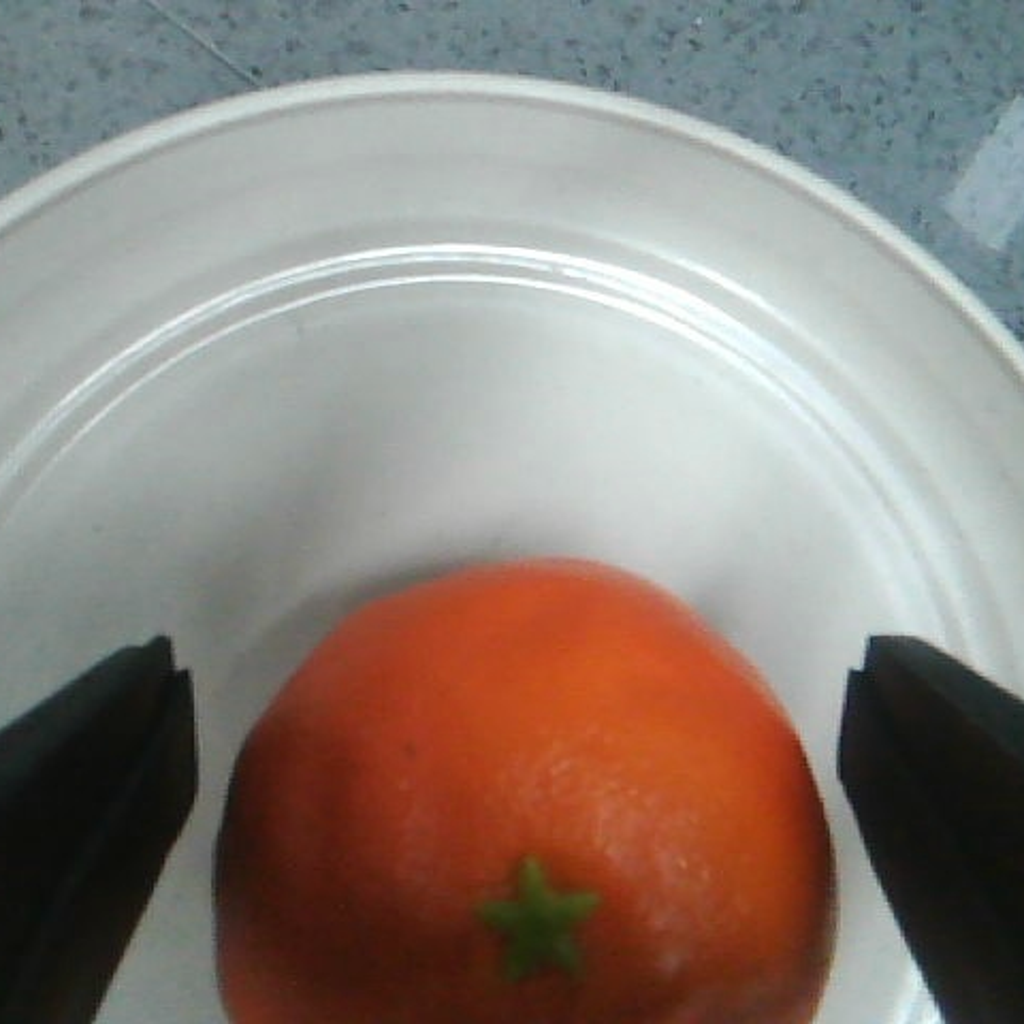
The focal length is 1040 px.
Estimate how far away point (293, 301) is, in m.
0.17
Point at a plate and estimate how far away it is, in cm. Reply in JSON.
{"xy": [316, 346], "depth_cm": 16.8}
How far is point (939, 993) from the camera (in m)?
0.09
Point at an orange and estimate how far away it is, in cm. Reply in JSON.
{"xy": [525, 801], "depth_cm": 9.1}
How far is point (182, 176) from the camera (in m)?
0.15
